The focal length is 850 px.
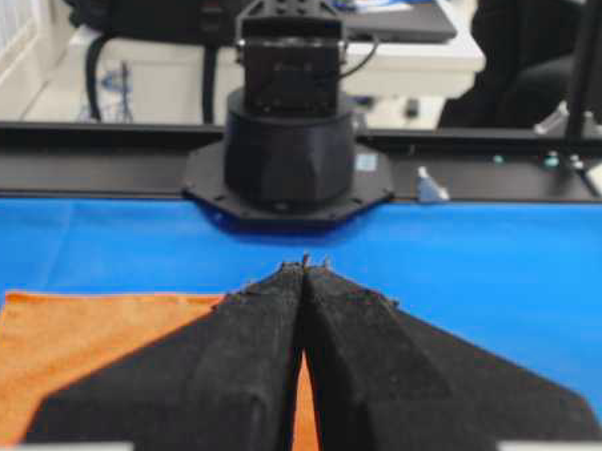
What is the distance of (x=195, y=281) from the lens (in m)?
0.695

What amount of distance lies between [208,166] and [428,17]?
62.4 centimetres

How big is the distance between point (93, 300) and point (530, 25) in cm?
146.7

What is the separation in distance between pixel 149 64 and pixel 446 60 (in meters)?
0.430

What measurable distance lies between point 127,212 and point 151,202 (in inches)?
1.08

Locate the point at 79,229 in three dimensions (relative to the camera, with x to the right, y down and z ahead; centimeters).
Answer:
(-20.2, 0.3, 76.5)

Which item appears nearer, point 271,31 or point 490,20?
point 271,31

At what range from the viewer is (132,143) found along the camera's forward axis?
916 millimetres

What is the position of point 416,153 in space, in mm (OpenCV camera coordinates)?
(123, -77, 915)

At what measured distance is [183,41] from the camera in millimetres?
1204

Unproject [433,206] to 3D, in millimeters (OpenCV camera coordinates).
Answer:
(126, -18, 817)

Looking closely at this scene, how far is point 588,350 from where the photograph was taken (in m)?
0.632

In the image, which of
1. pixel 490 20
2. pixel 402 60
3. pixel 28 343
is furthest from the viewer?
pixel 490 20

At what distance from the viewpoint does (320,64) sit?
71.7 centimetres

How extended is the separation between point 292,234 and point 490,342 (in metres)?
0.212

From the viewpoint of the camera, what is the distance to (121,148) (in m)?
0.917

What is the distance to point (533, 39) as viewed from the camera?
1.885m

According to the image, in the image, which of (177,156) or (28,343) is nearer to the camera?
(28,343)

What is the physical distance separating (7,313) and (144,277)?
0.371 ft

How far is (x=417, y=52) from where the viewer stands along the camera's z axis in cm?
124.6

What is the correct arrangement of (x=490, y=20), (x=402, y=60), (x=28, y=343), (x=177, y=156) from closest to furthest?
(x=28, y=343) < (x=177, y=156) < (x=402, y=60) < (x=490, y=20)

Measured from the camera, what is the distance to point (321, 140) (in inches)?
29.16

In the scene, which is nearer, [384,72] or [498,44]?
[384,72]
